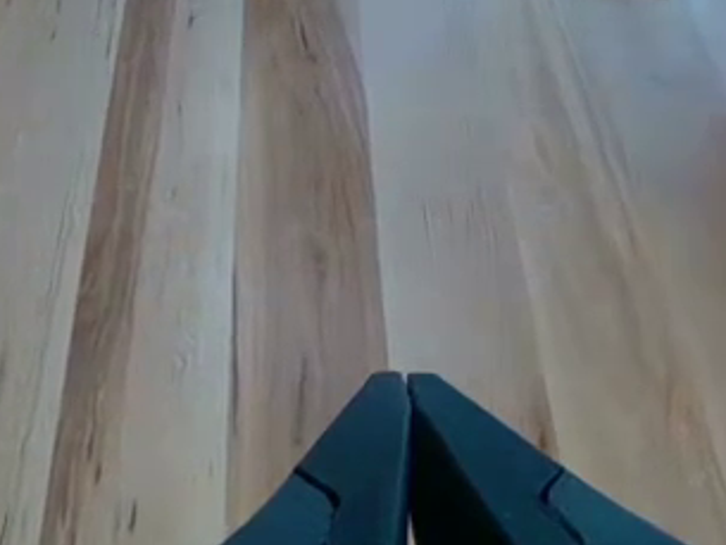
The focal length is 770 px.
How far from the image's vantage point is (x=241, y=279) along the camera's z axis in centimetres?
22.8

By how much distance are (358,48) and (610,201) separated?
10.6 centimetres

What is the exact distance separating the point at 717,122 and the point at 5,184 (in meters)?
0.245

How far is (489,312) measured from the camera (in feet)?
0.753

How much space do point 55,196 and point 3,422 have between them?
0.074 metres

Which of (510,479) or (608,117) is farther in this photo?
(608,117)

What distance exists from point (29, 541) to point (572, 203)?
0.187 meters

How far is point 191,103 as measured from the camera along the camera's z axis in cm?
26.3

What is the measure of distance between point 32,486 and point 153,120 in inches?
4.95

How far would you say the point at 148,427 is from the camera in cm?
20.1

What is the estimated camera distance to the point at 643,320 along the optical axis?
233mm

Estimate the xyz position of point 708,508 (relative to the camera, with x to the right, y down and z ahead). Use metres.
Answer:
(0.090, 0.062, 0.204)

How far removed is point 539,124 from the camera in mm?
273

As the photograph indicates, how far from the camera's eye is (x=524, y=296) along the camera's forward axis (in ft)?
0.767

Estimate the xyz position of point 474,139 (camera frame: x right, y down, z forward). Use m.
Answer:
(0.038, -0.046, 0.266)

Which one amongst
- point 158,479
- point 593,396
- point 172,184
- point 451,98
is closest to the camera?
point 158,479

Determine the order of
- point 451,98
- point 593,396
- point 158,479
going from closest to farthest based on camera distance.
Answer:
1. point 158,479
2. point 593,396
3. point 451,98

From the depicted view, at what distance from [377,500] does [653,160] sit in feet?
0.756

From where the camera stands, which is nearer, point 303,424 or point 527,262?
point 303,424

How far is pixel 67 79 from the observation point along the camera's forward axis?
0.865 feet

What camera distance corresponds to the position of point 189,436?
0.658ft

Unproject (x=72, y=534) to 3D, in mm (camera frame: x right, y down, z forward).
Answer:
(-70, 63, 184)

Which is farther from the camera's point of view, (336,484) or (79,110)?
(79,110)
